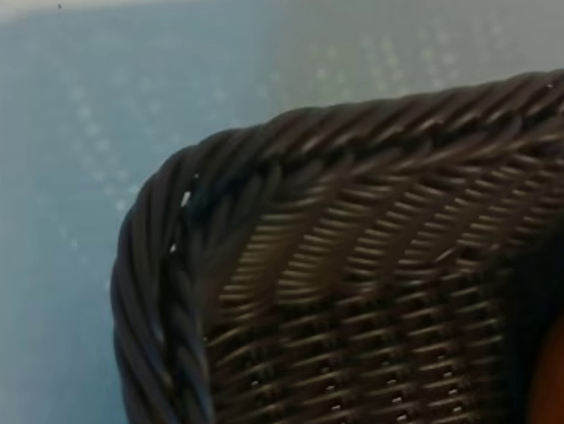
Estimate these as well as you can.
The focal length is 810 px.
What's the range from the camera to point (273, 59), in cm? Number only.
15.7

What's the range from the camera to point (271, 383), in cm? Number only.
13.9

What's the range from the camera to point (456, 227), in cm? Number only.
13.9

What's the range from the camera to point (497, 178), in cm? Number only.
12.6

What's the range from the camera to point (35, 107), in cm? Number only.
13.6

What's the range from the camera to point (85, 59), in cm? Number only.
14.1

